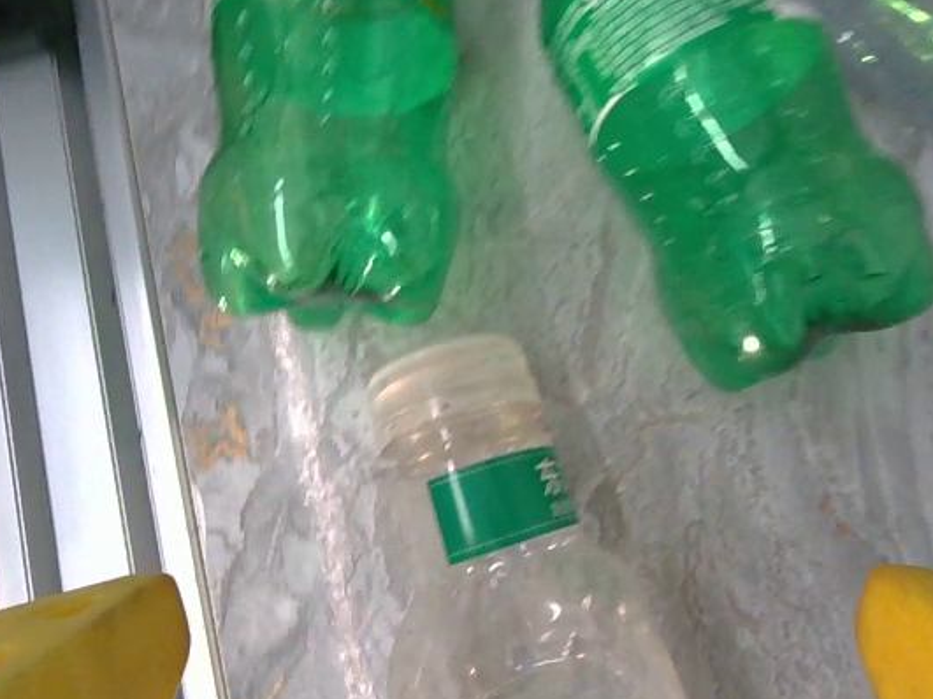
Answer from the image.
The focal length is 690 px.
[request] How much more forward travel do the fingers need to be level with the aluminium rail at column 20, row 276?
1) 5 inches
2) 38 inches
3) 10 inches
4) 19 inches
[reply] 1)
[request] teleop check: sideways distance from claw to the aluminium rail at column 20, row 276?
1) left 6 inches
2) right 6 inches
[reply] 1)
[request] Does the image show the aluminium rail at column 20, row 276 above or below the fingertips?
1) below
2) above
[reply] 2)
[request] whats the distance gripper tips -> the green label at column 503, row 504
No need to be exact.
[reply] 2 inches
